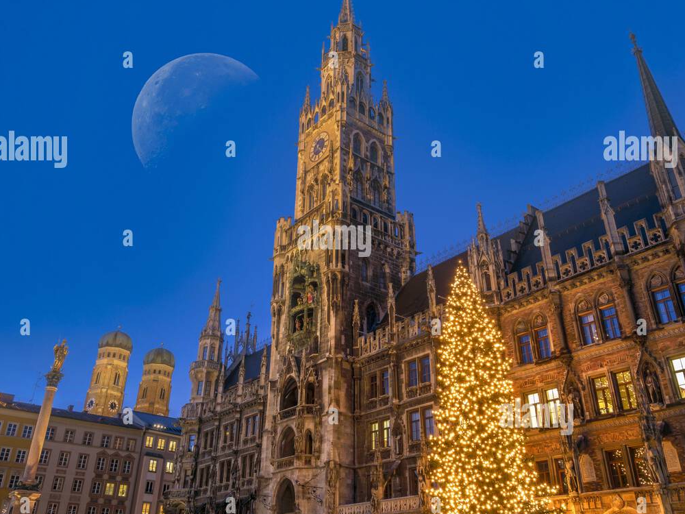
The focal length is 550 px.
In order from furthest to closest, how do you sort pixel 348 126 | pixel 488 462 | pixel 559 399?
pixel 348 126
pixel 559 399
pixel 488 462

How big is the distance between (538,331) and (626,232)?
700cm

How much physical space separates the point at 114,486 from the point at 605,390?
2432 inches

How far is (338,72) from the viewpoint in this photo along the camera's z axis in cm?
5712

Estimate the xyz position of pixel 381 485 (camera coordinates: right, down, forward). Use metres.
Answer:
(2.44, 14.19, 33.69)

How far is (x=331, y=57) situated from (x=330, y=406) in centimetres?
3791

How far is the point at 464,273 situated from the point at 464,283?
50 cm

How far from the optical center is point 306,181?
5413 cm

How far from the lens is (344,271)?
4459 centimetres

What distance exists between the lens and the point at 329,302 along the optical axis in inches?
1707

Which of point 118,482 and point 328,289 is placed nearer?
point 328,289

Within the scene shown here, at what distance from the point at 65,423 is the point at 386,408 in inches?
1910

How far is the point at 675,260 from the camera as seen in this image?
26.5 meters

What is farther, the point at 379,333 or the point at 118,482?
the point at 118,482

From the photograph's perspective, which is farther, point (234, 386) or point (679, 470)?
point (234, 386)

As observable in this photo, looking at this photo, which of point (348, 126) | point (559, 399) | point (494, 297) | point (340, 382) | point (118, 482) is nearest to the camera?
point (559, 399)

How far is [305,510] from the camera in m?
37.0

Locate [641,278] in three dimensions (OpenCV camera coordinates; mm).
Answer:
(15006, 1090, 27699)

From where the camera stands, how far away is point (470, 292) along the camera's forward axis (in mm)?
27565

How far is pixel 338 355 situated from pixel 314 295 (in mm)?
7052

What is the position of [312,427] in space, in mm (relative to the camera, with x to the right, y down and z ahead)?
(-2237, 12493, 39669)

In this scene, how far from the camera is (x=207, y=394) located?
58.6 m

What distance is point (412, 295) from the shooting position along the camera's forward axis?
147 feet
